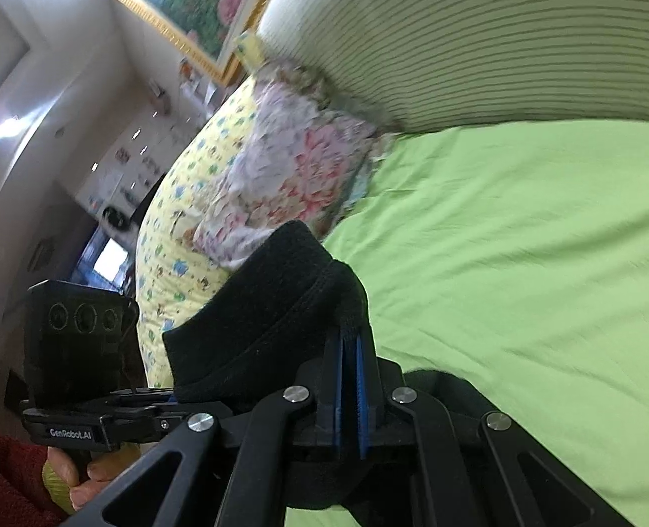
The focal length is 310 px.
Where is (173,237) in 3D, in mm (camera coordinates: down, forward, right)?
(-51, 578, -312)

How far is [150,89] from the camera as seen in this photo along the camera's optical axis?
1976mm

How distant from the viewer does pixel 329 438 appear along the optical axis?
69mm

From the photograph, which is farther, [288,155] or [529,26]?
[288,155]

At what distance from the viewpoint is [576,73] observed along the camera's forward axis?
0.174 meters

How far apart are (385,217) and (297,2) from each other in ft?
1.173

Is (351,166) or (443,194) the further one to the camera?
(351,166)

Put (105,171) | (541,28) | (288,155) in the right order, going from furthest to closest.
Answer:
(105,171) → (288,155) → (541,28)

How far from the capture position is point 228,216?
0.531 metres

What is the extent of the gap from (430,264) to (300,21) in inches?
15.75

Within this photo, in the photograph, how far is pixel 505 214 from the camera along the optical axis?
264 millimetres

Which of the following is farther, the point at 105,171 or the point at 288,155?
the point at 105,171

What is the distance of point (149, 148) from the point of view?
222.0cm

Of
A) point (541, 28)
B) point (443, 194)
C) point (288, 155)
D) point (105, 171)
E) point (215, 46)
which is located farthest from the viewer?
point (105, 171)

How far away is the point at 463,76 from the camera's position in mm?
287

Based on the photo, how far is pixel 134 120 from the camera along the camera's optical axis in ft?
6.886

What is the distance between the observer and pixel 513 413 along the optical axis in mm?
181

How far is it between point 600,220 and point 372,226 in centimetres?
29.5

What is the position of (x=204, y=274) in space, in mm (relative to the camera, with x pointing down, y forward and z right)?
(24, 585, -241)

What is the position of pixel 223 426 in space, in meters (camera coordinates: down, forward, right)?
(0.046, 0.074, -0.029)

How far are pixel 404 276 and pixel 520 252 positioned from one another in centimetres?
14.0

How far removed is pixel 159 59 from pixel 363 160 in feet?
5.721

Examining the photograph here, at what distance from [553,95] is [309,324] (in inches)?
13.03
